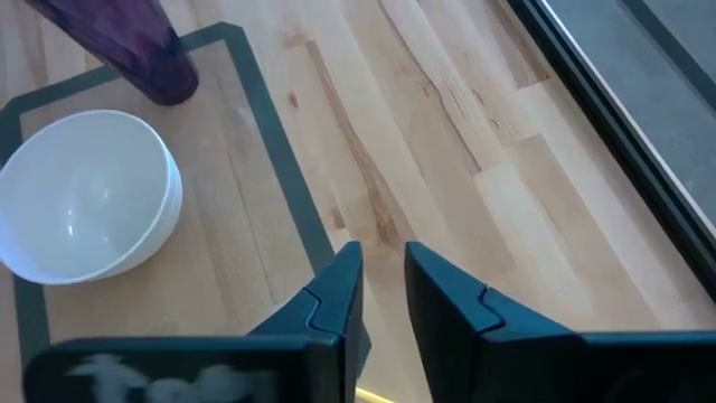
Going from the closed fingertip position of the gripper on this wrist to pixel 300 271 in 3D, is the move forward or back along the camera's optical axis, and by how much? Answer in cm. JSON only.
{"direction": "forward", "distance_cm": 22.8}

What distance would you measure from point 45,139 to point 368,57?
0.318 meters

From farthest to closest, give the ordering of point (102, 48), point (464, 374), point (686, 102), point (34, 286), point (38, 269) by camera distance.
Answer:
point (686, 102)
point (34, 286)
point (102, 48)
point (38, 269)
point (464, 374)

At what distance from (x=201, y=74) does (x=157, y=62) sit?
0.236 ft

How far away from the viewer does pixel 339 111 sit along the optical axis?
1.274 feet

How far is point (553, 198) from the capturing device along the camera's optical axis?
34.7cm

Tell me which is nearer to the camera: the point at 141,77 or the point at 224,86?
the point at 141,77

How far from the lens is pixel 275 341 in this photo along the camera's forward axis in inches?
1.40

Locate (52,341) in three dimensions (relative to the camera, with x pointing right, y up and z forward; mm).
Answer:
(-276, -129, 327)

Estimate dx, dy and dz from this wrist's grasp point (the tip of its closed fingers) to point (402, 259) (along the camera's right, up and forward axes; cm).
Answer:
(3.2, -3.6, 22.7)

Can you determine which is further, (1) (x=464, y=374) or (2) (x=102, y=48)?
(2) (x=102, y=48)

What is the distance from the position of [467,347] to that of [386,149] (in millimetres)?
317

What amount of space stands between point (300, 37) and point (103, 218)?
28.3cm

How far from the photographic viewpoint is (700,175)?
1.230 metres

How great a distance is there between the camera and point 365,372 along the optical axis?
30.7 cm

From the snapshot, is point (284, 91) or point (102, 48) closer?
point (102, 48)

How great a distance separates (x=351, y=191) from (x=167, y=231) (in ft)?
0.549

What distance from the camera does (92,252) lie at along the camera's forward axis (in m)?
0.333

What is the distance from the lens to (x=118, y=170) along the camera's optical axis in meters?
0.347

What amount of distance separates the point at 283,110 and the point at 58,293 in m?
0.280

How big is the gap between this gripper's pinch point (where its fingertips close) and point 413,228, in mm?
240

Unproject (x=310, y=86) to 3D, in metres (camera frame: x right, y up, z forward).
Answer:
(-0.050, 0.124, 0.400)

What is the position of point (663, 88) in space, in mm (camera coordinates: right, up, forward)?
(1147, 412, 1341)

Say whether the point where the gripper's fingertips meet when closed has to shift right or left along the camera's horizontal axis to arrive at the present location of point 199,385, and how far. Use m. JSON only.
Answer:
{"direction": "left", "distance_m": 0.025}

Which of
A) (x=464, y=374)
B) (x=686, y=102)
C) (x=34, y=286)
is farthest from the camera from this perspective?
(x=686, y=102)

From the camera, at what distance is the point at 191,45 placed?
426 mm

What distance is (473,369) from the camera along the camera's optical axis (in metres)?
0.062
